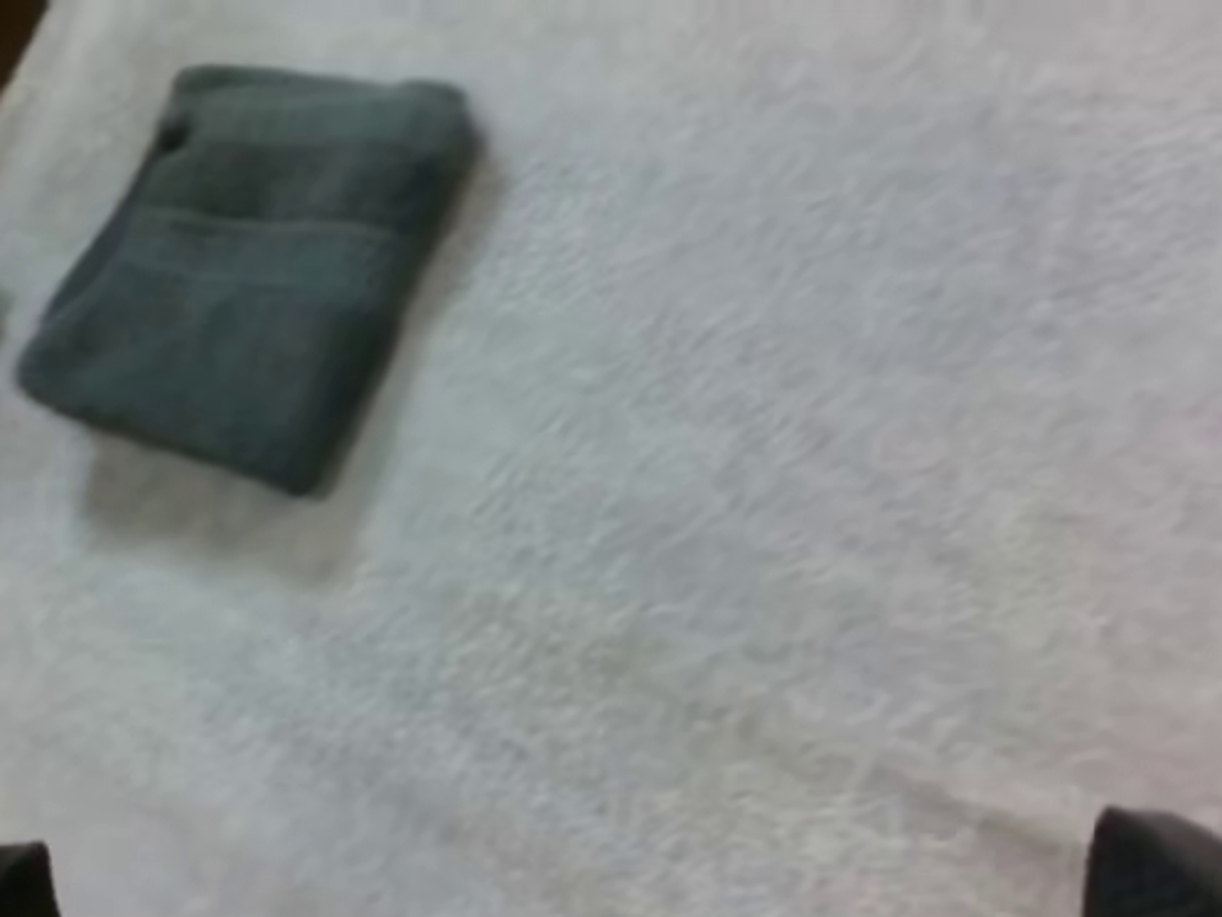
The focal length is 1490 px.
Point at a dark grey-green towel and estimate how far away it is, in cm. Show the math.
Location: (222, 330)
Endpoints: (166, 449), (324, 78)
Apparent size = √((324 - 166)² + (449 - 78)²) = 403 px
True size ≈ 14.6 cm
Depth = focal length · true size / apparent size = 1490 · 14.6 / 403 = 54.0 cm
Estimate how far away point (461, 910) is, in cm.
43.2
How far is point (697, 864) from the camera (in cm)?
40.0
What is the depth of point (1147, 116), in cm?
39.6
